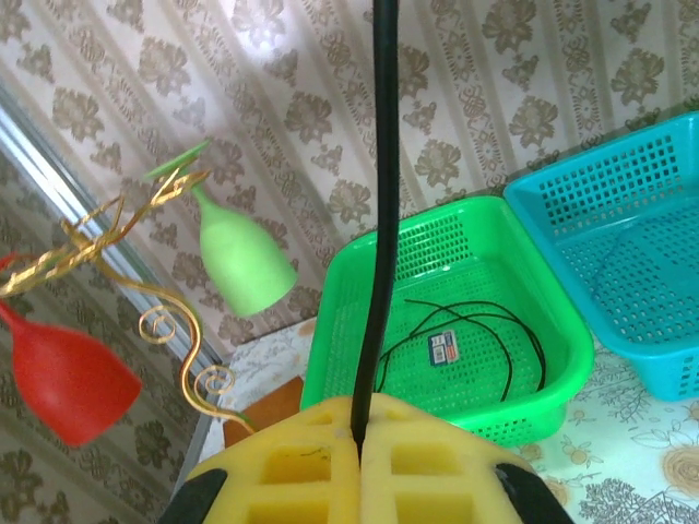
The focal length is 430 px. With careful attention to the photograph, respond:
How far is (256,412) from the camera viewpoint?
0.56 meters

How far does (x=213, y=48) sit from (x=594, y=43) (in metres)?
0.49

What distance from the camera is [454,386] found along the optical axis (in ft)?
1.55

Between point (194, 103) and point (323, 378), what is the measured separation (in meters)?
0.40

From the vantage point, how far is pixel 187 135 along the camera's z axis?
1.932 ft

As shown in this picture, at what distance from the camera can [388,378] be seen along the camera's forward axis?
0.52m

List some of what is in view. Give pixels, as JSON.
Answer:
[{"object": "black cable", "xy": [383, 218]}]

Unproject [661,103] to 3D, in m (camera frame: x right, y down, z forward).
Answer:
(0.425, -0.220, 0.581)

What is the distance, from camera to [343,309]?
0.57 metres

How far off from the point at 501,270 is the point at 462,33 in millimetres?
313

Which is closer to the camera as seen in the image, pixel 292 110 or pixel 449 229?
pixel 292 110

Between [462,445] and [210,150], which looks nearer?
[462,445]

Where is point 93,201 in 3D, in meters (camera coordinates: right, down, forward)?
(-0.383, -0.090, 0.621)

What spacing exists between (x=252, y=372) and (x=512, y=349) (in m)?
0.39

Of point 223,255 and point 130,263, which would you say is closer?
point 223,255

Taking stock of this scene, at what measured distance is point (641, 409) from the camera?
0.37 meters

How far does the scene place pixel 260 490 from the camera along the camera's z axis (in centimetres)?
6.0

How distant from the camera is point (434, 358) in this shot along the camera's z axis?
1.690ft
